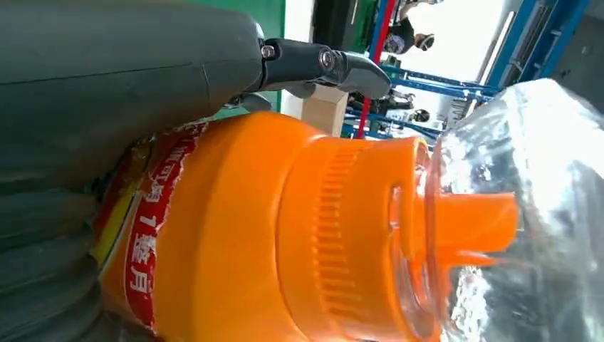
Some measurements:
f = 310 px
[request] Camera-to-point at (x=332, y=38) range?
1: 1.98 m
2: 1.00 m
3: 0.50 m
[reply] 2: 1.00 m
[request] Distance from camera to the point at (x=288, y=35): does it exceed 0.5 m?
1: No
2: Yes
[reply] 2: Yes
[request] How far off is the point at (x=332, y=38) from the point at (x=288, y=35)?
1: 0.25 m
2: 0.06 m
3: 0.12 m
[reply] 1: 0.25 m
